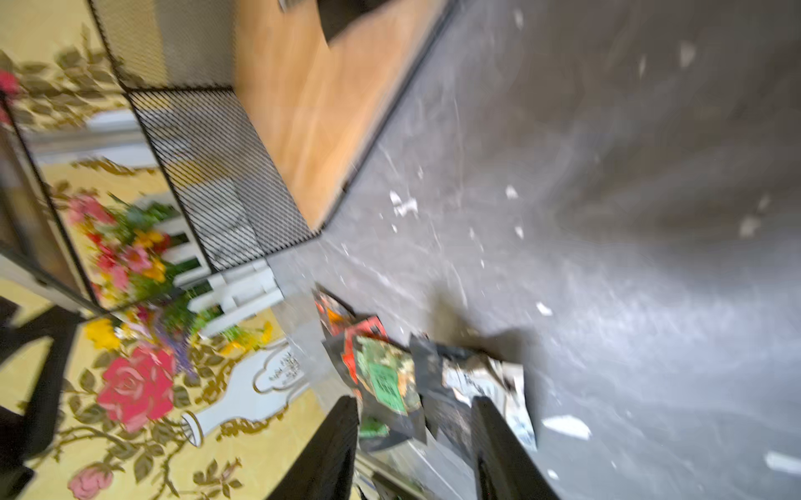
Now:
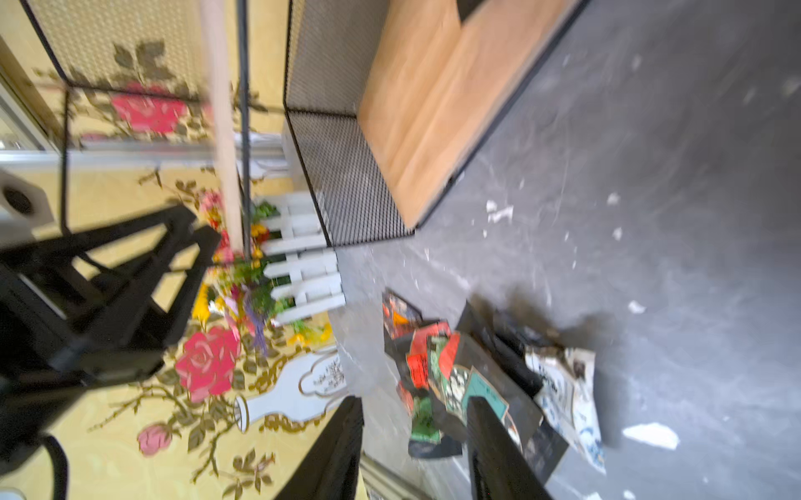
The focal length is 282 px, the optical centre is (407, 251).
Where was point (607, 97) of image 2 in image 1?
[493, 66]
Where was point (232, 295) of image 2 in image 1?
[139, 318]
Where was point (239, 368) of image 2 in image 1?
[179, 384]
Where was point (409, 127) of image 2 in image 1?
[292, 104]
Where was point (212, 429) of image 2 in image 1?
[160, 453]
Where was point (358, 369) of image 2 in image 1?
[309, 360]
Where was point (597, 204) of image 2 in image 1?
[496, 198]
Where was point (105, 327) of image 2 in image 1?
out of view
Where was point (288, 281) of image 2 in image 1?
[208, 289]
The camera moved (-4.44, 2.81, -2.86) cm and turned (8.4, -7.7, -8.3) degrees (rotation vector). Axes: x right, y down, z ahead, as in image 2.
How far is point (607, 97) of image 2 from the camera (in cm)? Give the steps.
In image 1: (493, 66)
Lens distortion: small, but non-square pixels can throw off triangulation
Depth ≈ 14.7 cm
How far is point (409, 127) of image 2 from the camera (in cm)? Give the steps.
In image 1: (292, 104)
Lens distortion: small, but non-square pixels can throw off triangulation
Depth ≈ 26.3 cm
